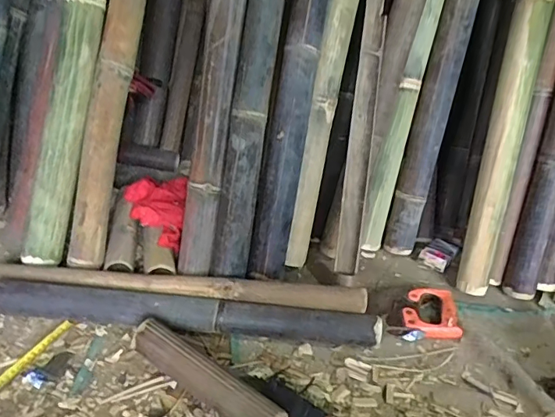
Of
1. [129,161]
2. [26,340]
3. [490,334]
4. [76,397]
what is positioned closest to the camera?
[76,397]

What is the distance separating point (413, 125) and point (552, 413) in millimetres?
566

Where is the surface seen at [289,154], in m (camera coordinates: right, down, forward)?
(0.022, -0.099, 0.926)

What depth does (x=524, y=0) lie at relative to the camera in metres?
0.902

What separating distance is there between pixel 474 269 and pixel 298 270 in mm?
348

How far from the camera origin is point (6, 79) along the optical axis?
902 millimetres

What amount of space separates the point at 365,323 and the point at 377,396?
116mm

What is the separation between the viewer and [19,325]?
82.9 cm

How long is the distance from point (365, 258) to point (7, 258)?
0.717 metres

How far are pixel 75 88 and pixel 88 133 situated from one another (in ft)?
0.263

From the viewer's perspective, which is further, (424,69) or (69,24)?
(424,69)

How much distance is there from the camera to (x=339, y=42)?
950 mm

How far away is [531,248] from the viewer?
3.250 feet

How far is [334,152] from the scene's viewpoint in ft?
3.394

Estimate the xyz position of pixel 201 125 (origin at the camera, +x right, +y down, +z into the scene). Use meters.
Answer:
(-0.137, -0.149, 0.907)

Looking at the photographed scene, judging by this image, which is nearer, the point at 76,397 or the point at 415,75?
the point at 76,397

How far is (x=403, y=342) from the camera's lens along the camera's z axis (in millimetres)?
873

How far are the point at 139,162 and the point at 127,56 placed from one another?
426 millimetres

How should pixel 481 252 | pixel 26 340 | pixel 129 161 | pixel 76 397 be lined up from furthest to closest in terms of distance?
pixel 129 161 → pixel 481 252 → pixel 26 340 → pixel 76 397

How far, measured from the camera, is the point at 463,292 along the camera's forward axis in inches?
39.47

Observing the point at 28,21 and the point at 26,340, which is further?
the point at 28,21

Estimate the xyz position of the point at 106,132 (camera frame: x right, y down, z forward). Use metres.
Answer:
(-0.305, -0.136, 0.905)

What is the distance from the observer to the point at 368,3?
949 mm
